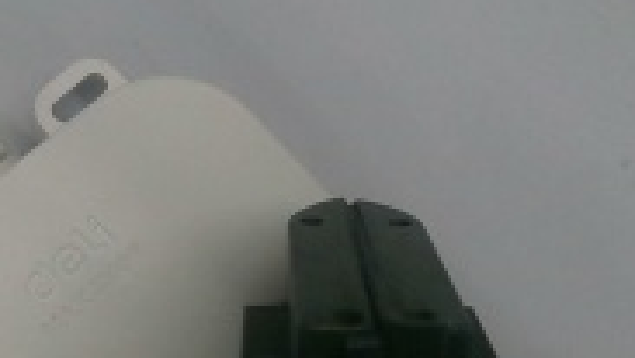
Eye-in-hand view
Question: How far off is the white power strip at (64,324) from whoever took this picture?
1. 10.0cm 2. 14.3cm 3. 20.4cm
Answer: 1

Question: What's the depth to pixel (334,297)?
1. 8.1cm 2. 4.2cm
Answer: 1

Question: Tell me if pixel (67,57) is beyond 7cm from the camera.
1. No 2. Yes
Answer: 2

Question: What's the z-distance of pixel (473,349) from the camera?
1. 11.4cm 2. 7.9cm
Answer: 2

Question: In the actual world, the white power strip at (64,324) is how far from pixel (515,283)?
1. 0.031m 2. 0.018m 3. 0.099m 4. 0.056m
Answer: 3

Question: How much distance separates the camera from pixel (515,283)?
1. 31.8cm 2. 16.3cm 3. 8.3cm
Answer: 2

